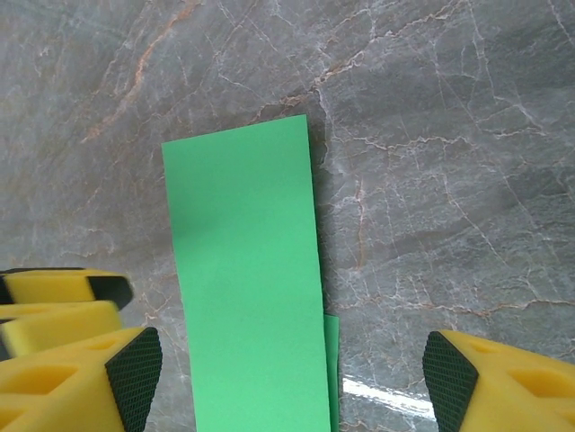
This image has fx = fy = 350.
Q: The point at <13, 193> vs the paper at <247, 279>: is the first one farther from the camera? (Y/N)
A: Y.
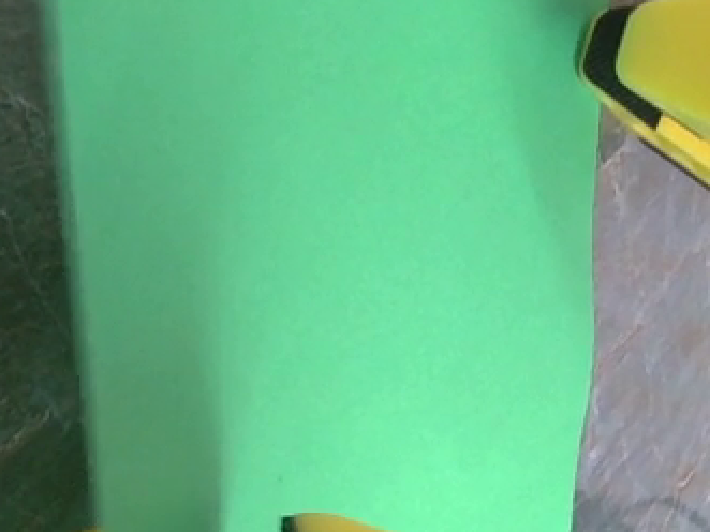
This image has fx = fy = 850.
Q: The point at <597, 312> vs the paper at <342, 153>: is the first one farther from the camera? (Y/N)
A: Y.
